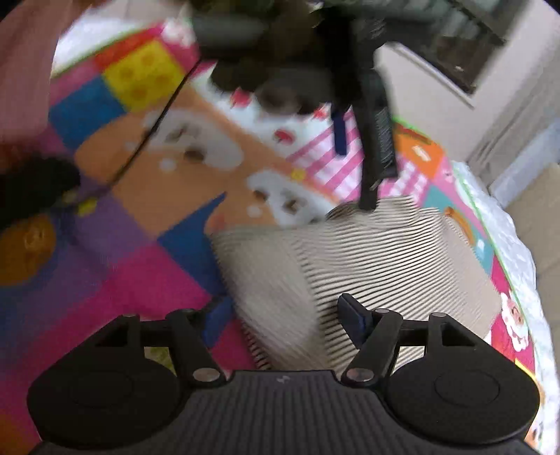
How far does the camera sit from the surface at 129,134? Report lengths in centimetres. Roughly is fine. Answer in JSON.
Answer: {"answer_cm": 25}
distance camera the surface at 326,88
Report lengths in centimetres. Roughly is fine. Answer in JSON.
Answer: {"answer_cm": 18}
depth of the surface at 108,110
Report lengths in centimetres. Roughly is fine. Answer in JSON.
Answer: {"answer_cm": 26}
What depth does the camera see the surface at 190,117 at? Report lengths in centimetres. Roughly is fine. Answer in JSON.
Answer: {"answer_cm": 29}
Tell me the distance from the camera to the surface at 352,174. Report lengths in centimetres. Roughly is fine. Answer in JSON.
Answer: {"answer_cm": 35}
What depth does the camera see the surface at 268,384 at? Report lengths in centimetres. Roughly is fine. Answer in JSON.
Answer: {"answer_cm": 5}
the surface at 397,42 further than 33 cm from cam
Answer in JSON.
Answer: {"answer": false}
